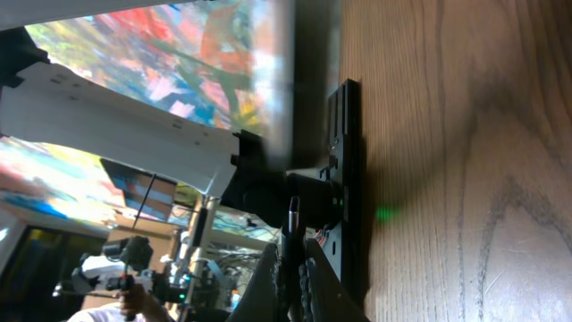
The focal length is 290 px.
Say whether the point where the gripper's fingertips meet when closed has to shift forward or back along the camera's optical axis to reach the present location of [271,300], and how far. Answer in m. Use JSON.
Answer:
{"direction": "back", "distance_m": 0.031}

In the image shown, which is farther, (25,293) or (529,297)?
(25,293)

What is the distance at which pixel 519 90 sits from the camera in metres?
0.22

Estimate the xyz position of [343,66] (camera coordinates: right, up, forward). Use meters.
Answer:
(0.109, 0.168, 0.523)

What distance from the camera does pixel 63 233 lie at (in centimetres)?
370.2

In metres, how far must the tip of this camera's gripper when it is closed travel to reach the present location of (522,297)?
0.18

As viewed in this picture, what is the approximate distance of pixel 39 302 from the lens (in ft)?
11.41

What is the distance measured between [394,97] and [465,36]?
9.8cm

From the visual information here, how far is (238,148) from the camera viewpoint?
0.31 meters

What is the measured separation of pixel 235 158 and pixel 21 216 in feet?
15.15

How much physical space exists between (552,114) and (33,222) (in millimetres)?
4850

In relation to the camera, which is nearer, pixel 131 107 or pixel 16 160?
pixel 131 107

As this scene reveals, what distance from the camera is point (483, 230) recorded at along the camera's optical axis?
21.4 cm

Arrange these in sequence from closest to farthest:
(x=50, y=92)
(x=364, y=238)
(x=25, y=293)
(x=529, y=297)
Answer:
(x=529, y=297), (x=50, y=92), (x=364, y=238), (x=25, y=293)

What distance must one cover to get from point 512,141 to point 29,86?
1.227ft

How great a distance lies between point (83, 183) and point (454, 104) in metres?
2.70

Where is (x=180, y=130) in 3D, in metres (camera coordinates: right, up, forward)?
(-0.101, 0.029, 0.287)

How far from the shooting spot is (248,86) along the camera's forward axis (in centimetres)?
106.6

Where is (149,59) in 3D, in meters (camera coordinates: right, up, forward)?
(-0.467, 0.350, 1.009)

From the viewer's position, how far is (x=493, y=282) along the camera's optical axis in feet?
0.65

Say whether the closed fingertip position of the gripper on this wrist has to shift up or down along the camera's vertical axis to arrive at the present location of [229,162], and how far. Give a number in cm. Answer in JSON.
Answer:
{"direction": "up", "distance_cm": 3.2}

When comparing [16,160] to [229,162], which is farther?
[16,160]

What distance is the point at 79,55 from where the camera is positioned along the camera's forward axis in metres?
1.05

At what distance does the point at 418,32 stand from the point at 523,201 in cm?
24.0

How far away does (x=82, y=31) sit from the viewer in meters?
0.94

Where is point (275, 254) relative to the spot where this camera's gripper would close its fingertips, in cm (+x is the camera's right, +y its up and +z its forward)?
(-0.2, 0.6, -0.8)

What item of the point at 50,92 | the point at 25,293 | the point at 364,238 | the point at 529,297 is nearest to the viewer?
the point at 529,297
